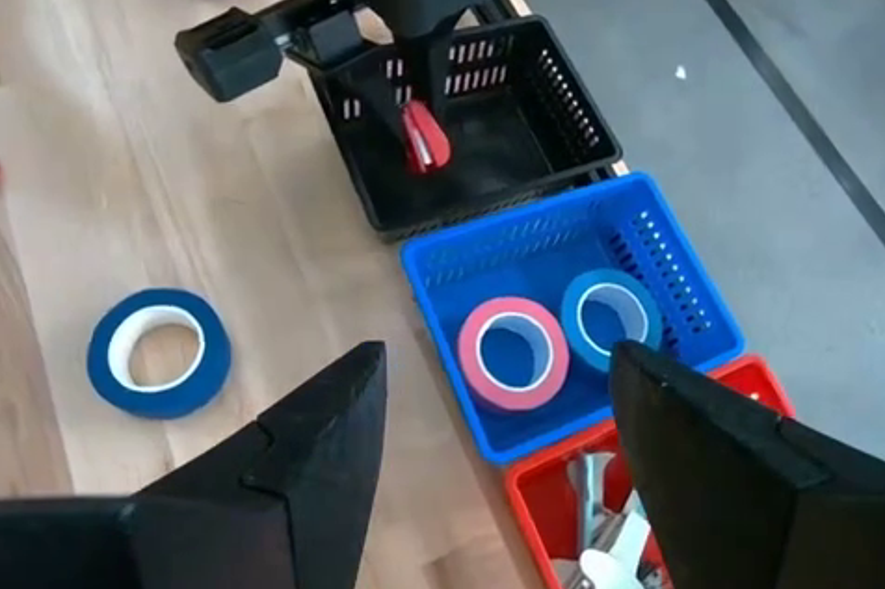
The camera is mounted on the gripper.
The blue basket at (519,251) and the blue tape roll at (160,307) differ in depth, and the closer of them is the blue tape roll.
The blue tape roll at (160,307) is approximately 6.4 centimetres in width.
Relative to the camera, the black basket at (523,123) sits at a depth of 40.5 centimetres.
